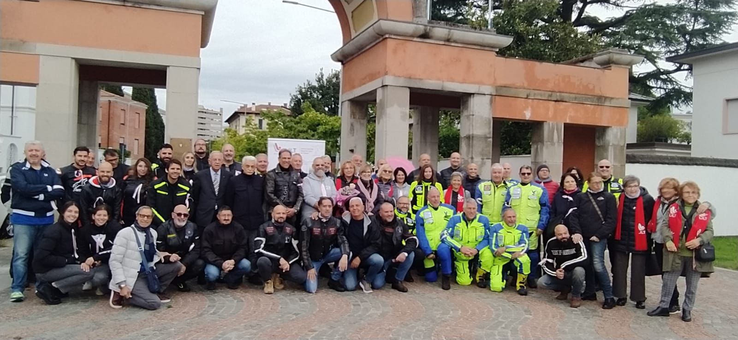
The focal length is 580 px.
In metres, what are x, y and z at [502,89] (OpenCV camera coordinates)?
(3.05, -1.84, 13.27)

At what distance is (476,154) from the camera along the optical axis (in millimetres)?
12977

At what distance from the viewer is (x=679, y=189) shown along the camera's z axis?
7090 mm

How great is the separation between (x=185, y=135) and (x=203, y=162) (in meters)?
2.17

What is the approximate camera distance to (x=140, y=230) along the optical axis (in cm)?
703

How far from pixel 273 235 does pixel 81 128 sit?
946 centimetres

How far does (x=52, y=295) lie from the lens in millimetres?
6906

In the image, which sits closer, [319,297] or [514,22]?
[319,297]

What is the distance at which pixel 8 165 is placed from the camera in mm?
22781

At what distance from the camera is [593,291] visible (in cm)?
786

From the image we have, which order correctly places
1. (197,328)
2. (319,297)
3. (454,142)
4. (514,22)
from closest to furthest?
(197,328)
(319,297)
(514,22)
(454,142)

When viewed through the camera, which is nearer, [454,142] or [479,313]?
[479,313]

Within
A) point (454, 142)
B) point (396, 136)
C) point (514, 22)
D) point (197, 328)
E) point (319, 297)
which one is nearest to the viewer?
point (197, 328)

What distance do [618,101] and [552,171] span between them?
8.48 feet

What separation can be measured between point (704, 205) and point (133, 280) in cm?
678

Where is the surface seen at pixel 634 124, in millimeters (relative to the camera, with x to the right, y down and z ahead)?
(14984, -2547, 32812)

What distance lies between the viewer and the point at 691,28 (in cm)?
2761

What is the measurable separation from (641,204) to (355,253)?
12.5 feet

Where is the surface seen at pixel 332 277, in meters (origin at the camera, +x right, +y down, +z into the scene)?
(-0.50, 1.50, 8.12)

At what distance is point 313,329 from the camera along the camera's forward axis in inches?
239

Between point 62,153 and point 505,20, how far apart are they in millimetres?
17252

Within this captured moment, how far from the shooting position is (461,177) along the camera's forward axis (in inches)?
369

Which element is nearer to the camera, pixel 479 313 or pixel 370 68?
pixel 479 313
